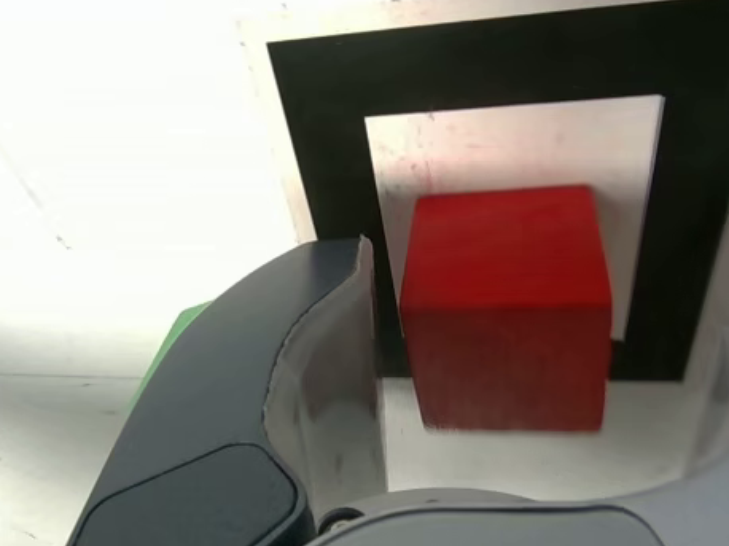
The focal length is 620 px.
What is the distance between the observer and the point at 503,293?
0.392 feet

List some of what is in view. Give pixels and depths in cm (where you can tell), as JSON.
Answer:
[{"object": "red cube", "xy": [506, 301], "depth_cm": 11.8}, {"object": "green cube", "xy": [171, 346]}]

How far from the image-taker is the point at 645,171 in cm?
13.7

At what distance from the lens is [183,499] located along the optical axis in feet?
0.23

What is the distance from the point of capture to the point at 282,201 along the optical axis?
0.519 feet

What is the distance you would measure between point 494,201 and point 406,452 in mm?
111

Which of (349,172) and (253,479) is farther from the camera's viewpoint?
(349,172)

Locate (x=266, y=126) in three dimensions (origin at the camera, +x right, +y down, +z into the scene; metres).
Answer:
(-0.023, -0.034, 0.145)

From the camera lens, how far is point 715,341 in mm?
165

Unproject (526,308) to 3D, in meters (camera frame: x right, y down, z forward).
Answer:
(0.030, 0.007, 0.117)

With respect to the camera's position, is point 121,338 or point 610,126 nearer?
point 610,126

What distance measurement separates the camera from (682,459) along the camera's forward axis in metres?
0.20

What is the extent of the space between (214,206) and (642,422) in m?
0.14

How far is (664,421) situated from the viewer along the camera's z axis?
18.9cm

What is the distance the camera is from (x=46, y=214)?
0.572 ft

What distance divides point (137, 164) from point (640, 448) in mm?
175

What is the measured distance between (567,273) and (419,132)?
0.04 m

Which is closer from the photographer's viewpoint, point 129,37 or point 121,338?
point 129,37
